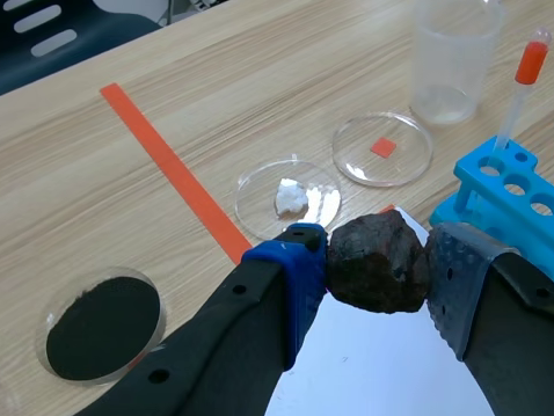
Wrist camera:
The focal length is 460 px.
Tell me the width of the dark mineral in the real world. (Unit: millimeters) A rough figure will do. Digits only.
32
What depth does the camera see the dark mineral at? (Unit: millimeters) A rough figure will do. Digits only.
136
